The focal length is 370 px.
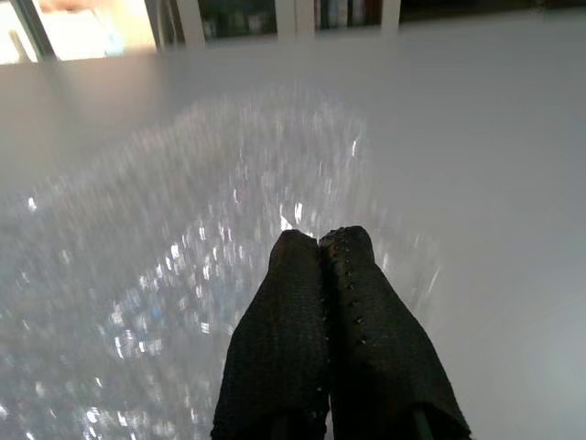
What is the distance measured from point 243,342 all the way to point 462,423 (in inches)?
1.44

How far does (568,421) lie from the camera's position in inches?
3.99

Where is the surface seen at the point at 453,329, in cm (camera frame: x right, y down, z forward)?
(5.5, 4.0, 12.9)

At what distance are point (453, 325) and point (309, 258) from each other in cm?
8.0

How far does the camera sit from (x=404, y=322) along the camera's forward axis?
0.063m

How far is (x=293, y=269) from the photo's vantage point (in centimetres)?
7.2

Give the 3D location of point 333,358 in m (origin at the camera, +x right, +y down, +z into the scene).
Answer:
(0.007, 0.024, 0.063)

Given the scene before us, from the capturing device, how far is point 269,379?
5.7 cm

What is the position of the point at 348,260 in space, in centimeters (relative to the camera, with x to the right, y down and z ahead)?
(1.1, 0.9, 7.8)

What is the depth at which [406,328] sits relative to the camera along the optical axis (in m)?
0.062

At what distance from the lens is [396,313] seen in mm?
64

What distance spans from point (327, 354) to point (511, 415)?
0.251ft

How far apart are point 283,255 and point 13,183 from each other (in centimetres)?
23.5

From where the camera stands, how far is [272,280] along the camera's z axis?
2.79 inches

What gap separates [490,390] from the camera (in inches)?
4.33

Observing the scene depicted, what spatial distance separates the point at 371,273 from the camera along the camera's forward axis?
0.073m
